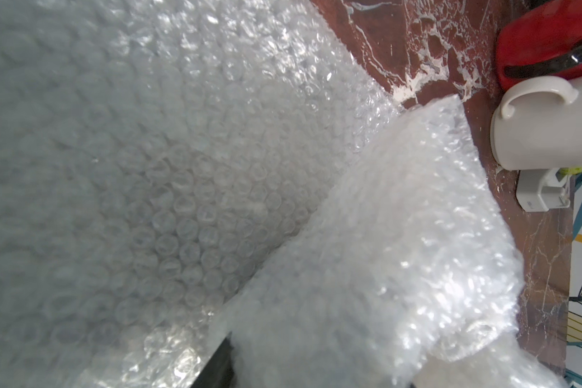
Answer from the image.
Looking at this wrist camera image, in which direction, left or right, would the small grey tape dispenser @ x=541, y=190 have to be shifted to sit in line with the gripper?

left

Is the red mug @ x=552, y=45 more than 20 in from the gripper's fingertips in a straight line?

no

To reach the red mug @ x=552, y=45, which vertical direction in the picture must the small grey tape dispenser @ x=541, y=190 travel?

up

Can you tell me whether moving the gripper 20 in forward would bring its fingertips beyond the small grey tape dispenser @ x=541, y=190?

yes

